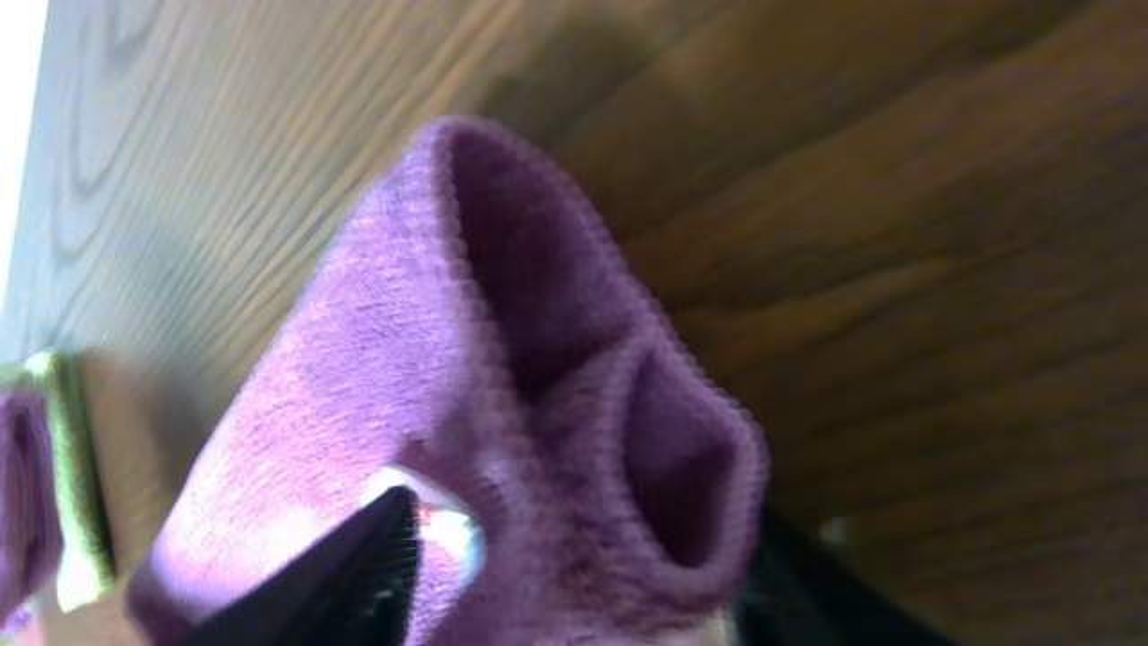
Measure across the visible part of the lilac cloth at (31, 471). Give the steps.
Physical span ≈ 12.9 cm
Edges: (31, 393), (31, 594)
Span in the image = 594 - 393 = 201 px
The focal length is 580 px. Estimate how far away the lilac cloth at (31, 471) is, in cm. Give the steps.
Depth = focal length × physical span / span in the image = 580 × 12.9 / 201 = 37.2 cm
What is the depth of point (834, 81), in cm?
8.0
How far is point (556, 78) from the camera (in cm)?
10.9
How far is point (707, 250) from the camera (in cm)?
9.5
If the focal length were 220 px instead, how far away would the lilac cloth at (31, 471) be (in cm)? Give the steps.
Depth = focal length × physical span / span in the image = 220 × 12.9 / 201 = 14.1 cm
